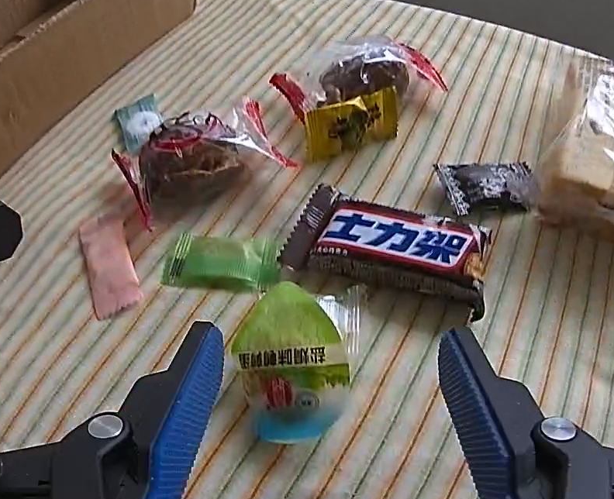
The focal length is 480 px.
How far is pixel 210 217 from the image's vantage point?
0.208 metres

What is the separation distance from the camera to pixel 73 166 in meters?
0.233

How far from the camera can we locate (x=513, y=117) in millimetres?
234

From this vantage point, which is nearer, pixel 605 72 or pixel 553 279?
pixel 553 279

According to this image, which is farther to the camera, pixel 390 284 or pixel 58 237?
pixel 58 237

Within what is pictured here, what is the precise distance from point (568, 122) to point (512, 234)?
5.8 centimetres

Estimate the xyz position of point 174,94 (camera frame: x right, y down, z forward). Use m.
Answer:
(-0.078, -0.089, 0.261)

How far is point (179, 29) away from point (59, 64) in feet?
0.346

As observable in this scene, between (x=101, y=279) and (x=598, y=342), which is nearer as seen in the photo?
(x=598, y=342)

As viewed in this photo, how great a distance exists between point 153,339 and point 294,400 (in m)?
0.065

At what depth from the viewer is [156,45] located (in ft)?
0.978

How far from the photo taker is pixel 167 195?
0.671ft

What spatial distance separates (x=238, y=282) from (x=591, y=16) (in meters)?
0.688

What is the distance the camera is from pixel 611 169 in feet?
0.527

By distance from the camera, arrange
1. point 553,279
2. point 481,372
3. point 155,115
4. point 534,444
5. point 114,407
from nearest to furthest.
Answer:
point 534,444
point 481,372
point 114,407
point 553,279
point 155,115

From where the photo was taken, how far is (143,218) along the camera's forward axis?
0.634 feet

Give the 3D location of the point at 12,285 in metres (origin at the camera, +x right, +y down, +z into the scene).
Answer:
(-0.135, 0.019, 0.190)

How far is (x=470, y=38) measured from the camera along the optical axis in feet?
0.908

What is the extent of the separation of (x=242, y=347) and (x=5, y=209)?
88 mm

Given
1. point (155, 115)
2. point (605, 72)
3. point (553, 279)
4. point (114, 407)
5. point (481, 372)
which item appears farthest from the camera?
point (155, 115)

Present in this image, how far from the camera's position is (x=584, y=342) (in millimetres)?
161

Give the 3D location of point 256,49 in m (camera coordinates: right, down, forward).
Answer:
(-0.032, -0.124, 0.281)
